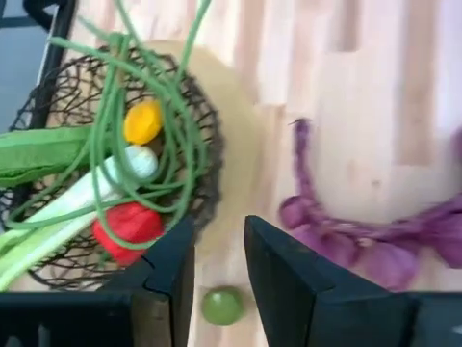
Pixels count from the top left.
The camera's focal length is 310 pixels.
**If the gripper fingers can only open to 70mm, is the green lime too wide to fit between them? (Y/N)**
N

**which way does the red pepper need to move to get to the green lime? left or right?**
Right

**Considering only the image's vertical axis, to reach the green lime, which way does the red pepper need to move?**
Down

